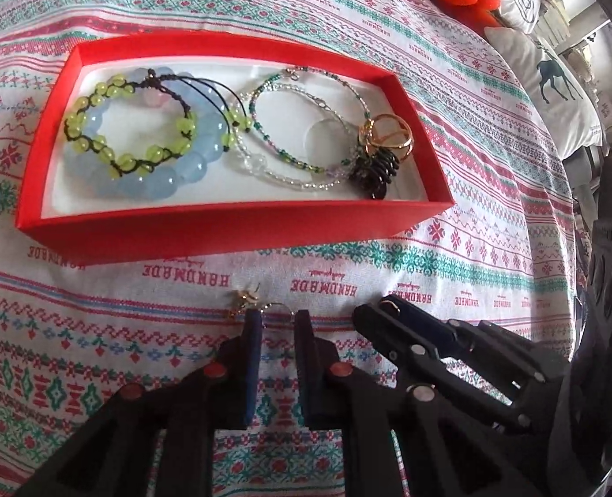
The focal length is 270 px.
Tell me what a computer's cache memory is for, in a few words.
Quick access to frequently used data
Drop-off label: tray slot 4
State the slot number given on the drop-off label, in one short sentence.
The drop-off label gives slot number 4.
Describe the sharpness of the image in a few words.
Slightly soft and grainy
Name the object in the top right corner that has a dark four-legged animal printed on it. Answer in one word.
Cushion
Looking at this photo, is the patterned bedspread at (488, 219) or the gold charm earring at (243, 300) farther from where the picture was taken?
The patterned bedspread.
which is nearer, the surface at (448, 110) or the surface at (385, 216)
The surface at (385, 216).
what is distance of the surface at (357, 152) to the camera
122 millimeters.
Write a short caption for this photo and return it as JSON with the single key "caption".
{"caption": "A black robotic gripper reaches toward small jewelry beside a red box of bracelets on a patterned cloth"}
